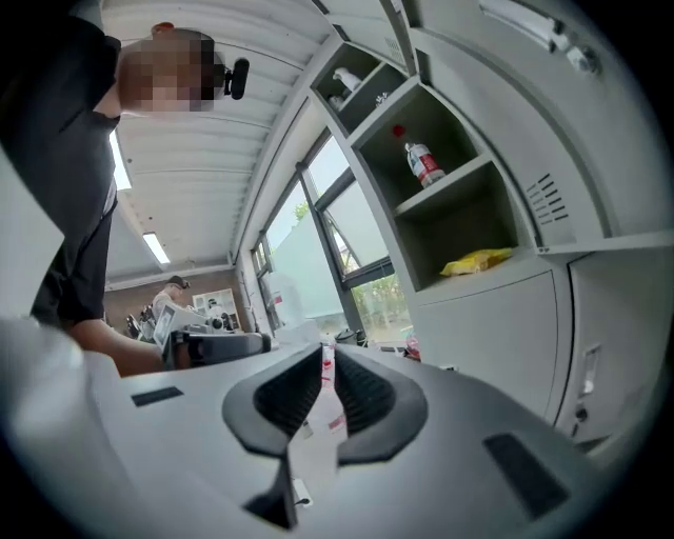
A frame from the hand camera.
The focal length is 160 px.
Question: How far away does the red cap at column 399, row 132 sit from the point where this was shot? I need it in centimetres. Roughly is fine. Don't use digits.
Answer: thirty-six centimetres

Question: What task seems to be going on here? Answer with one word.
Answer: Grasping

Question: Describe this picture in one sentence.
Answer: A fisheye view from a gripper shows its black jaws around something clear and white with red marks, with a person in dark clothing on the left, windows behind, and a grey cabinet on the right whose open shelves hold a bottle and a yellow packet.

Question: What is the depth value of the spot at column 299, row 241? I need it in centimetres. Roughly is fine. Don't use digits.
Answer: two hundred eleven centimetres

